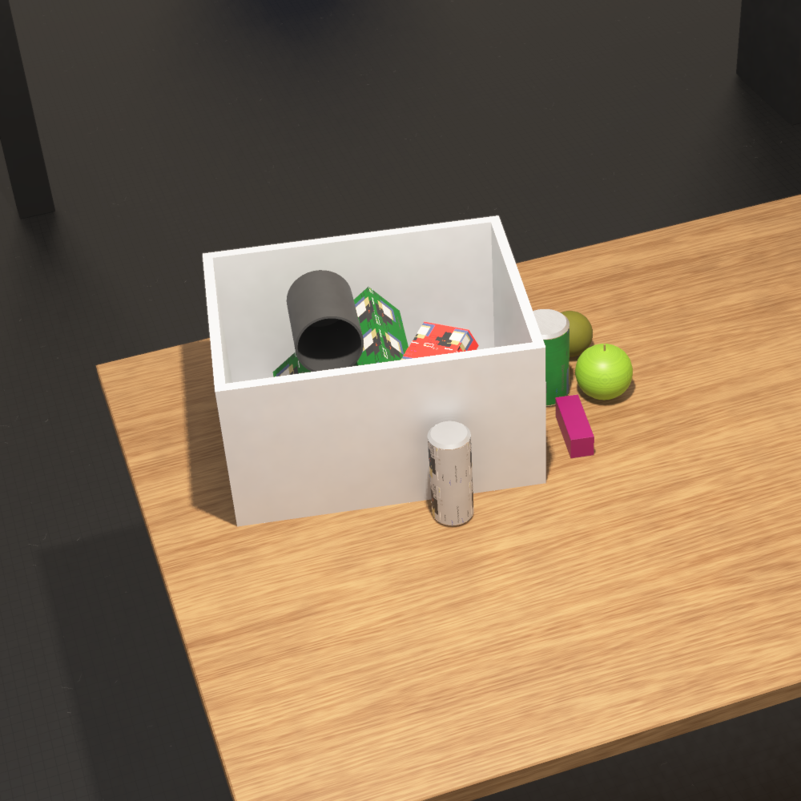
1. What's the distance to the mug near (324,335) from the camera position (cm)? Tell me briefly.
Its depth is about 212 centimeters.
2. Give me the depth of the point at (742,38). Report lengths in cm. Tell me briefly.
About 412 centimeters from the camera.
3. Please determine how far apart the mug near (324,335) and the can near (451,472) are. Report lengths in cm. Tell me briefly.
About 26 centimeters.
